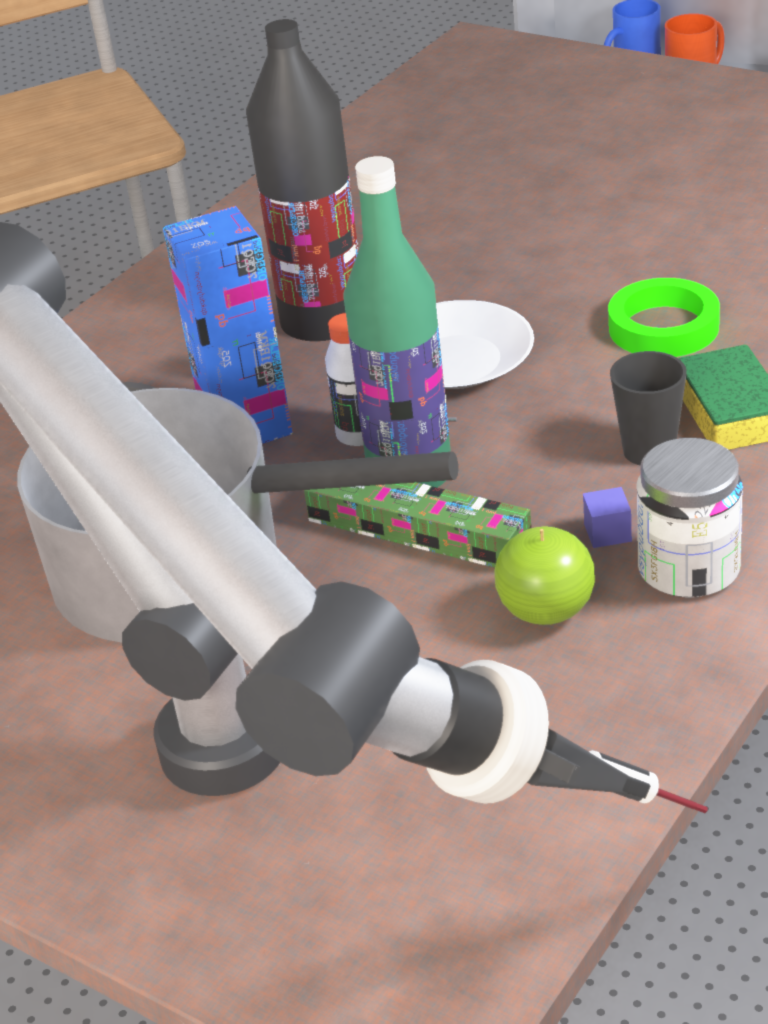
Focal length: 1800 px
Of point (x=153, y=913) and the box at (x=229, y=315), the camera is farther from the box at (x=229, y=315).
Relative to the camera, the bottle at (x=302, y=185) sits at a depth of 5.5 feet.
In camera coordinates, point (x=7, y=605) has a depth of 5.0 feet.
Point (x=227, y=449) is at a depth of 5.1 feet.
